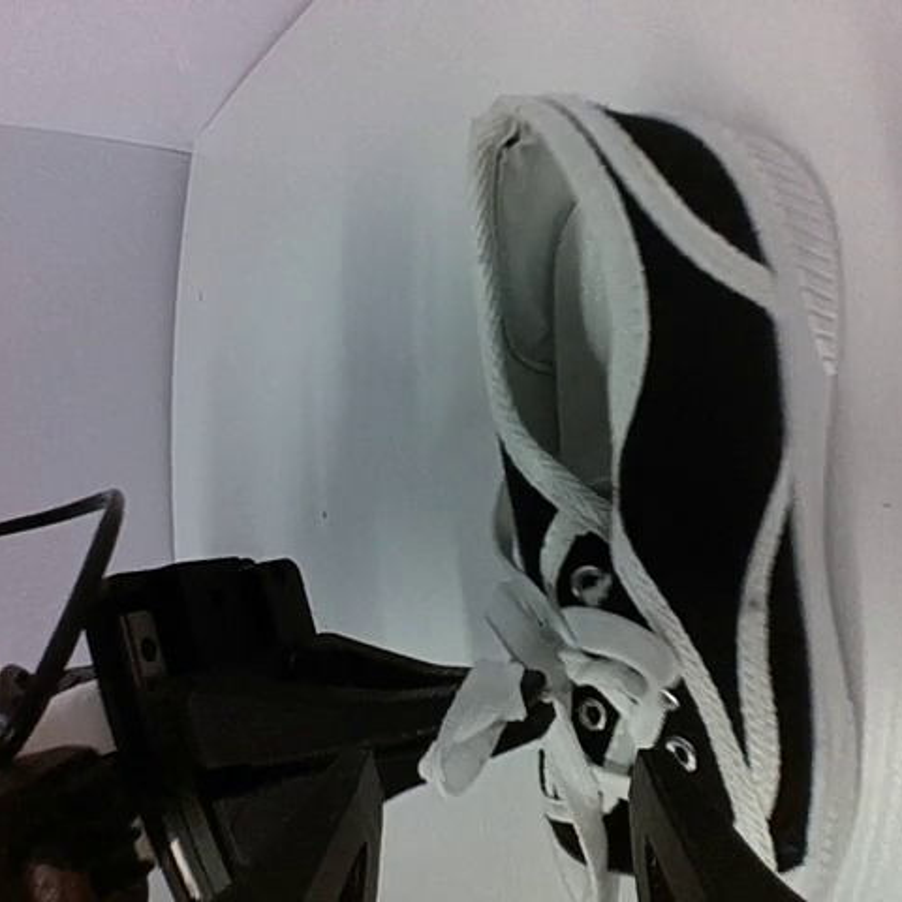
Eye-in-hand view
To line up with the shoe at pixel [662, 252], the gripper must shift right.
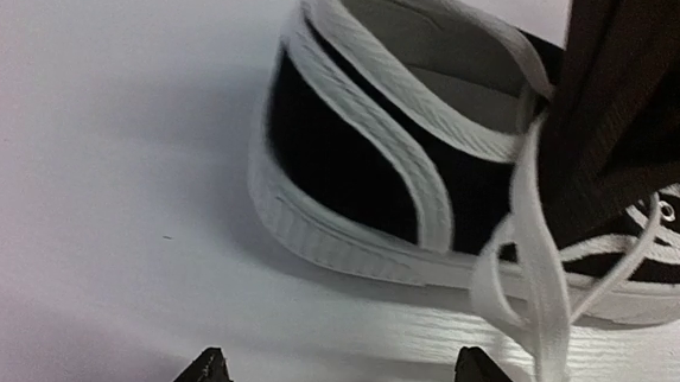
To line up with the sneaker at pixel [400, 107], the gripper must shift right.
